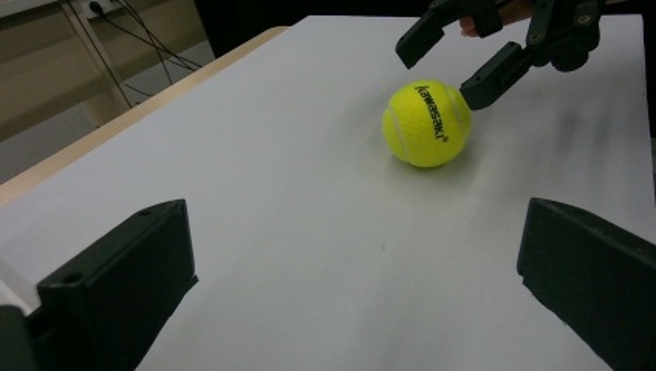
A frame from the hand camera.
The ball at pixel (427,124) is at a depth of 23.5 centimeters.
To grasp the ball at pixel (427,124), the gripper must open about 6.4 centimeters.
